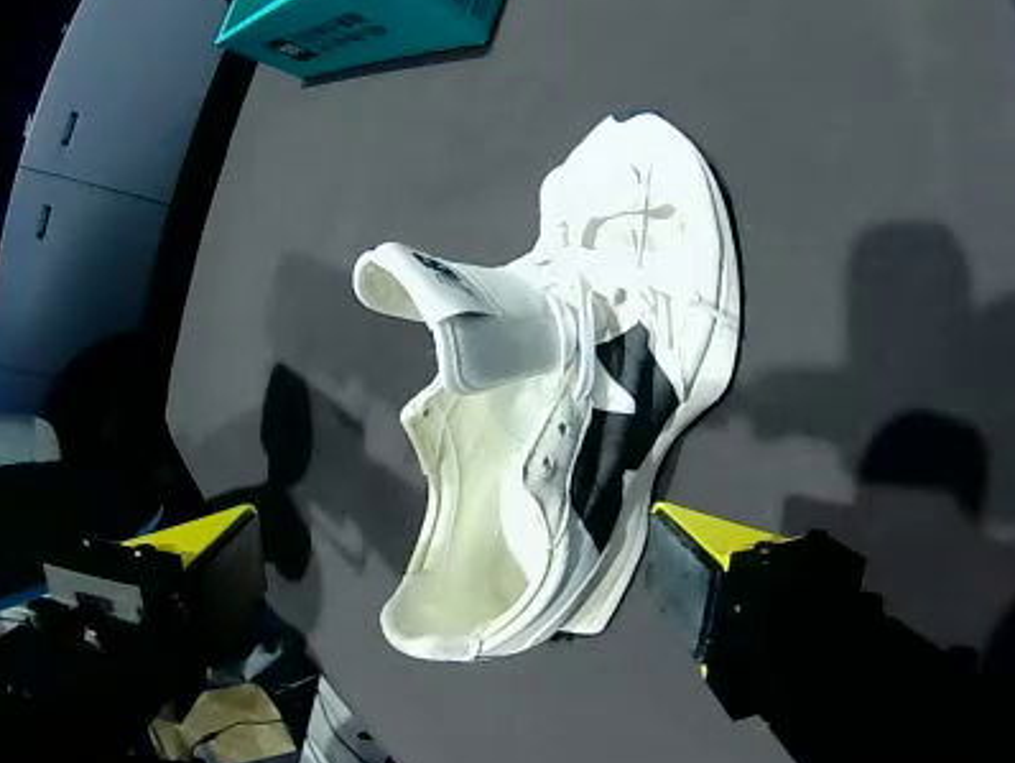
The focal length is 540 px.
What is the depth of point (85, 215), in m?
2.020
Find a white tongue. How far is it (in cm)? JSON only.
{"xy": [490, 322], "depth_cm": 17.1}
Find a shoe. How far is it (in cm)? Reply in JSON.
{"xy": [587, 348], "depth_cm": 20.2}
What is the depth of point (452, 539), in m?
0.255
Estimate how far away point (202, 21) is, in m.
2.110
